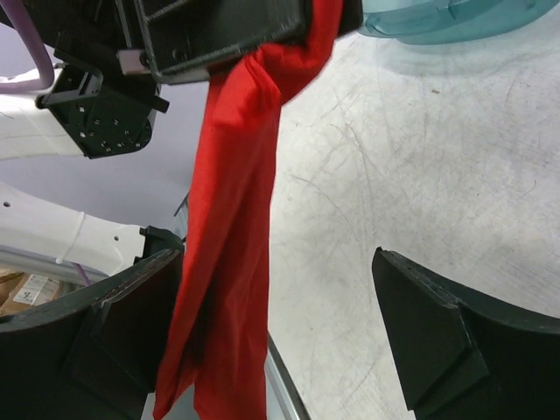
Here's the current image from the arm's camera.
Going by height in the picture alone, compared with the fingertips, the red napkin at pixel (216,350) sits lower.
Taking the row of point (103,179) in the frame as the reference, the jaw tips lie below it.
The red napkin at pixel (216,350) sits 0.048 m from the gripper's fingertips.
